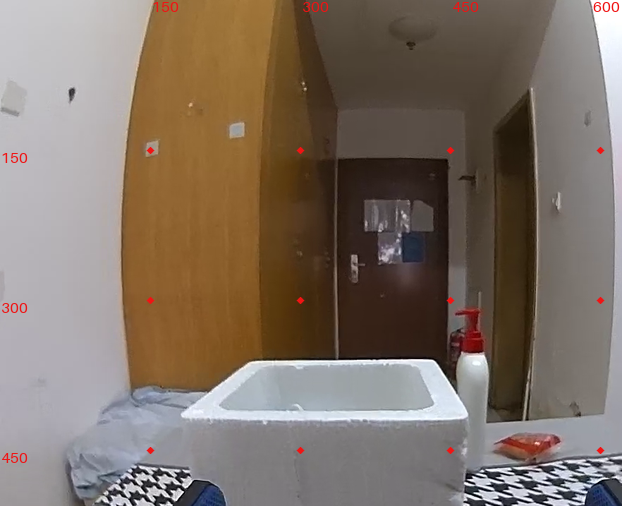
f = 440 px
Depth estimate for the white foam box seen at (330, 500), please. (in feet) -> About 0.8 feet
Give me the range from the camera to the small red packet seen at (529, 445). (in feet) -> About 1.5 feet
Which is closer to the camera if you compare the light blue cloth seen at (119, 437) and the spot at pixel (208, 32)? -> The light blue cloth seen at (119, 437)
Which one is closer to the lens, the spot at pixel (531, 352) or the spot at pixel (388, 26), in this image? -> The spot at pixel (531, 352)
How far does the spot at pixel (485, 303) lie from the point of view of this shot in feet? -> About 10.3 feet
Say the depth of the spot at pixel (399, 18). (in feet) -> About 8.0 feet
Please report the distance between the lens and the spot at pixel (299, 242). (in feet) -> About 7.8 feet
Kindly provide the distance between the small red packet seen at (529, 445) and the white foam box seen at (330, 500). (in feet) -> About 1.2 feet
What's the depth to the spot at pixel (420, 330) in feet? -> About 12.9 feet
